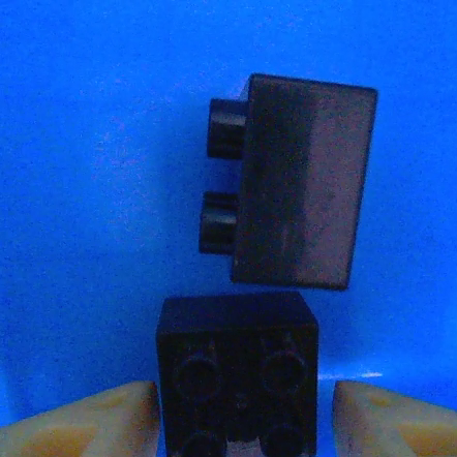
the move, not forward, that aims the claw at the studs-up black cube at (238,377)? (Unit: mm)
left by 2 millimetres, up by 15 millimetres

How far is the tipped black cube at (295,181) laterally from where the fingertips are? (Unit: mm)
right by 8 millimetres

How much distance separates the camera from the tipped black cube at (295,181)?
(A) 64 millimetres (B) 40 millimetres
A

